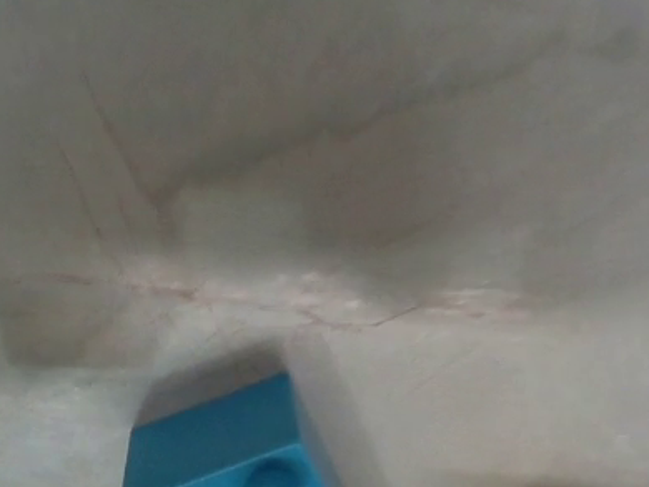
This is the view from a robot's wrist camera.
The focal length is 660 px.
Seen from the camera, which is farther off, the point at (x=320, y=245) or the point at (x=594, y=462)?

the point at (x=594, y=462)

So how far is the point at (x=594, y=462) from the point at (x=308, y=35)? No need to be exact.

approx. 0.11 m

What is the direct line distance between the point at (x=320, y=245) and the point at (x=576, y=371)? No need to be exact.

approx. 0.06 m

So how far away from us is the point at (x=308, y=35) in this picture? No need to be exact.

approx. 0.09 m

